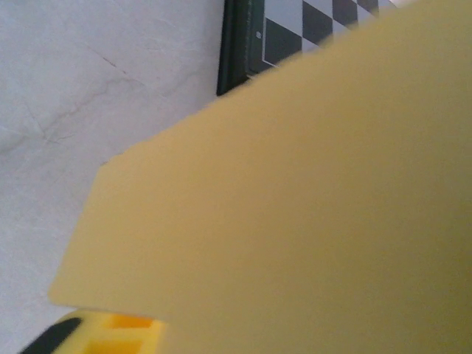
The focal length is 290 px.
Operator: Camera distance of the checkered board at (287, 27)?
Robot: That's 24.2 centimetres.
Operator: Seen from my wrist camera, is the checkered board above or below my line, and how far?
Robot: Approximately 8.0 centimetres up.
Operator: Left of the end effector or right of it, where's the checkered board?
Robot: Right, I think.
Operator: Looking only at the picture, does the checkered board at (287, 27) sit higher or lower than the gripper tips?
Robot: The checkered board at (287, 27) is higher in the picture.
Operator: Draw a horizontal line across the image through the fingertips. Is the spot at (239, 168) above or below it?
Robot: In the image, the spot at (239, 168) is above the fingertips.
